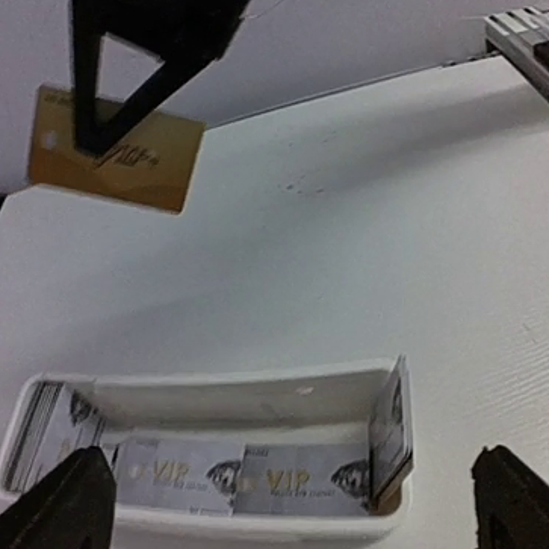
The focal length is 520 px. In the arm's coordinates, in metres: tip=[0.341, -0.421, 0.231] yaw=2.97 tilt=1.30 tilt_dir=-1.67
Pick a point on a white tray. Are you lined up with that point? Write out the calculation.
White tray: at (297, 406)
Where the gripper would land if lowered vertically: below the image
Offset right in the image ~ -0.047 m
Offset up in the image ~ 0.119 m
Image right, in the arm's axes = (cos(yaw), sin(yaw)) = (cos(2.97), sin(2.97)) = (-0.985, 0.171)
Image up, in the arm's axes = (-sin(yaw), cos(yaw)) = (-0.171, -0.985)
Move = offset right * image right + offset up * image up = -0.047 * (-0.985, 0.171) + 0.119 * (-0.171, -0.985) = (0.026, -0.125) m
Goal = tip + move = (0.341, -0.421) + (0.026, -0.125) = (0.367, -0.546) m
Distance to move = sqrt(0.026**2 + (-0.125)**2) = 0.128 m
Lined up (within 0.02 m)? 0.128 >= 0.02, so no
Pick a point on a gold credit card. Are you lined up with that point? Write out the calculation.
Gold credit card: at (148, 168)
Where the gripper would land if lowered vertically: below the image
Offset right in the image ~ -0.080 m
Offset up in the image ~ 0.168 m
Image right, in the arm's axes = (cos(yaw), sin(yaw)) = (cos(2.97), sin(2.97)) = (-0.985, 0.171)
Image up, in the arm's axes = (-sin(yaw), cos(yaw)) = (-0.171, -0.985)
Move = offset right * image right + offset up * image up = -0.080 * (-0.985, 0.171) + 0.168 * (-0.171, -0.985) = (0.050, -0.179) m
Goal = tip + move = (0.341, -0.421) + (0.050, -0.179) = (0.391, -0.600) m
Distance to move = sqrt(0.050**2 + (-0.179)**2) = 0.186 m
Lined up (within 0.02 m)? 0.186 >= 0.02, so no
